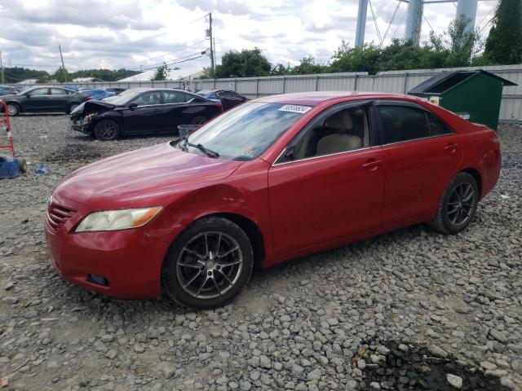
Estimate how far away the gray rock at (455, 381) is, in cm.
252.8
